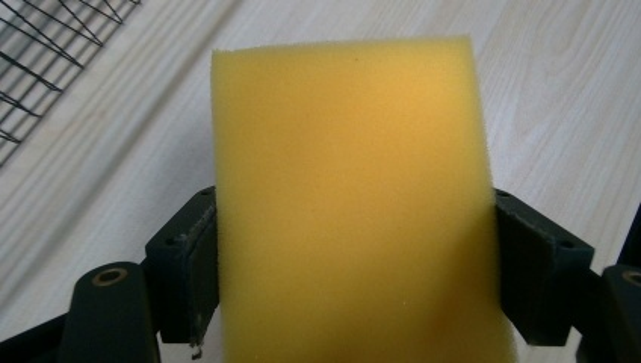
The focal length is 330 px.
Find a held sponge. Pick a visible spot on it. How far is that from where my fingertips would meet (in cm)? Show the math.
Where the fingertips would meet: at (348, 203), depth ≈ 11.4 cm
Held sponge: at (351, 204), depth ≈ 7.2 cm
Forward = object depth - fingertip depth = 7.2 - 11.4 = -4.2 cm
Right of the fingertips ≈ -0.3 cm
Down from the fingertips ≈ -0.2 cm
Straight-line distance = √(forward² + right² + down²) = √((-4.2)² + (-0.3)² + (-0.2)²) = 4.2 cm
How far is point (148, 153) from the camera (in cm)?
14.2
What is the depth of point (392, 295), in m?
0.071
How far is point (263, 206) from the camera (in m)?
0.072
